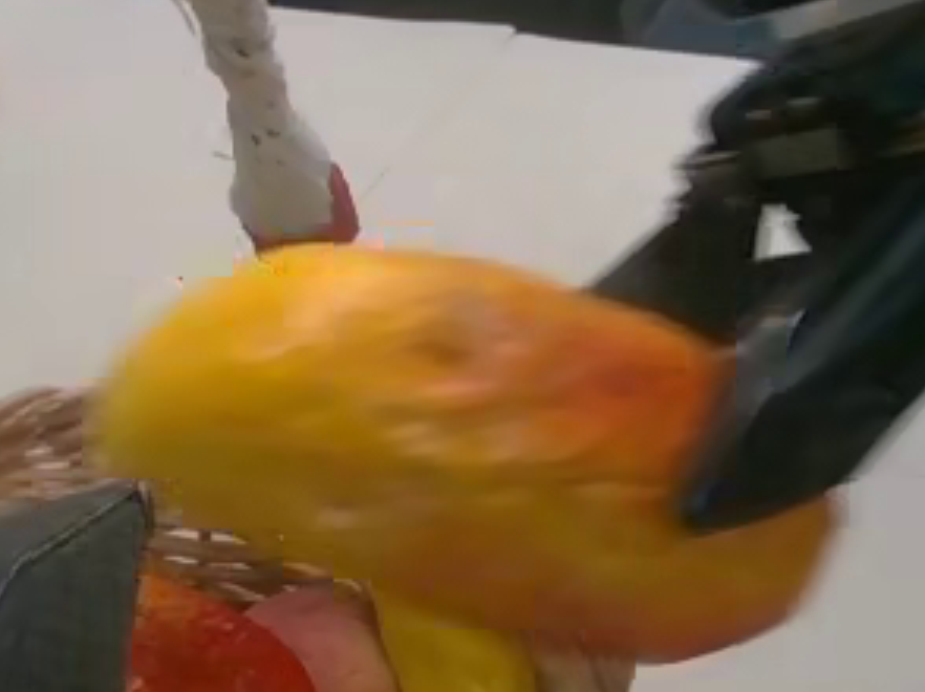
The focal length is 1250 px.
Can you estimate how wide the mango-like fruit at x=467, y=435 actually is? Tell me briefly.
45mm, roughly.
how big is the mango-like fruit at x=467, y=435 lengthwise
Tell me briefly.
100mm, roughly.
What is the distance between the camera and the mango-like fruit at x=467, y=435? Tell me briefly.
It's about 153mm away.
